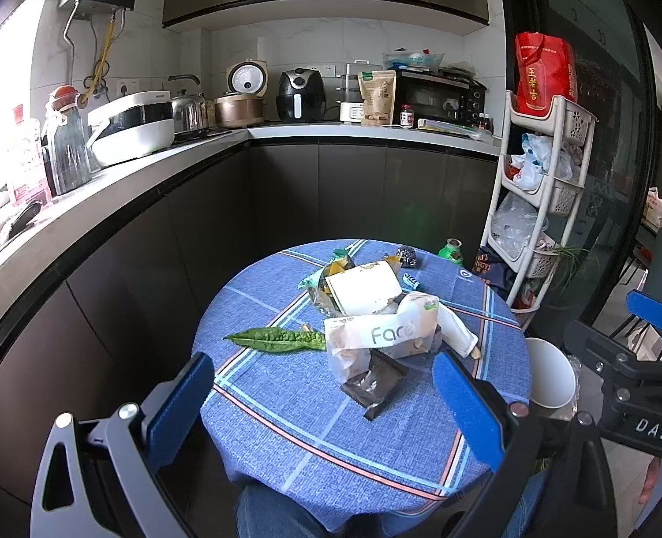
Question: What's the front-to-back distance from point (106, 278) to point (267, 61), relative to the camera?
Answer: Relative to the camera, point (267, 61) is deeper than point (106, 278) by 37.8 in.

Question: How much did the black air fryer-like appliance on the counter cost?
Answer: I can't tell its price from a photo.

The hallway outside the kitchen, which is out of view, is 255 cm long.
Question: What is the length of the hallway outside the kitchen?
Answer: 255 cm

Question: Find the depth of the round worktop near (280, 424).
Answer: Relative to the camera, the round worktop near (280, 424) sits at a depth of 11.1 in.

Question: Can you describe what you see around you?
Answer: I'm in a kitchen with dark cabinets and a pale curved counter holding several appliances. In front of me is a round table with a blue checked cloth, with crumpled packaging and a long green leaf-like item piled on it. A white tiered rack stands to the right, and black and blue gripper parts show at the lower edges.

